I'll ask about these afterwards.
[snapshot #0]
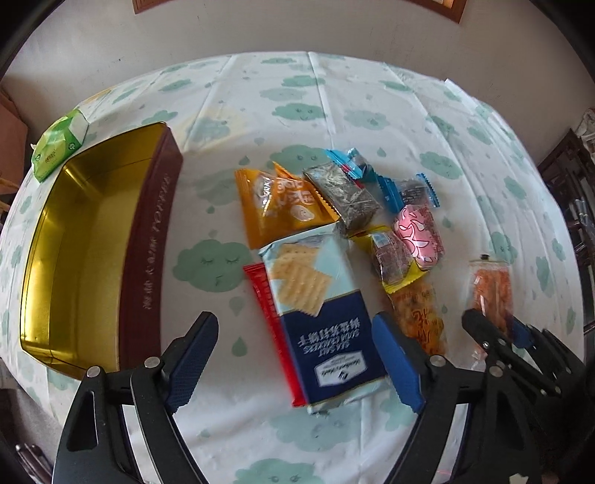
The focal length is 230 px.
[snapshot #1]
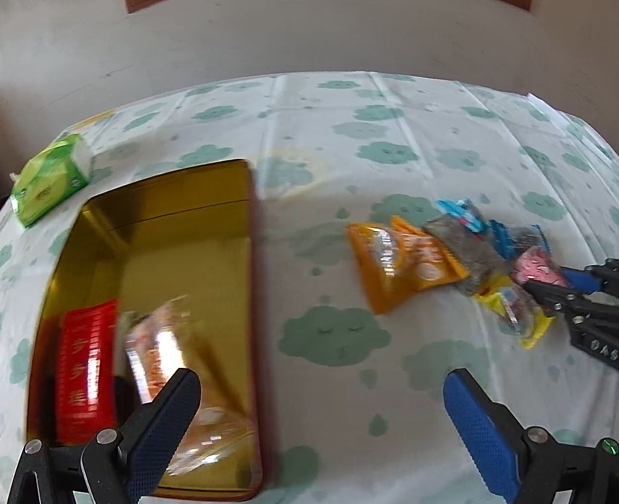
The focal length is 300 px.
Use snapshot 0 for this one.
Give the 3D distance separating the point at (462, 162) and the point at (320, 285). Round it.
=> Roughly 28 cm
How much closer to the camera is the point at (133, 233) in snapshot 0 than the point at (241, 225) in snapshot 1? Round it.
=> 13 cm
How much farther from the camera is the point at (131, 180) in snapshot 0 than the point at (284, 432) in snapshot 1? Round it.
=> 4 cm
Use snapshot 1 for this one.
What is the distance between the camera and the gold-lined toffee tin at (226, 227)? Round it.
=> Roughly 26 cm
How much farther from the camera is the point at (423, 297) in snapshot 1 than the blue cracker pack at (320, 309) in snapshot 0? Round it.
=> 7 cm
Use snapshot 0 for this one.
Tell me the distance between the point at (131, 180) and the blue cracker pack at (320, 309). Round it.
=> Roughly 24 cm
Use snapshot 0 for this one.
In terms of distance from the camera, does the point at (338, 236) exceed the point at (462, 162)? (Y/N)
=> N
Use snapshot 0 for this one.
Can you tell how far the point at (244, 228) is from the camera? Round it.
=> Roughly 19 cm
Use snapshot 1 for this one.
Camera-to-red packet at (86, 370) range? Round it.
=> Roughly 15 cm
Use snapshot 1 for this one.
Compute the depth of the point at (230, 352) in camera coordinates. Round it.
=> Roughly 19 cm
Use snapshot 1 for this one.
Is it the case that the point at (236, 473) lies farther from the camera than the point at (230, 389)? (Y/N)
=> N
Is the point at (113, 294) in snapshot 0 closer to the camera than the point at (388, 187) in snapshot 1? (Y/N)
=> Y
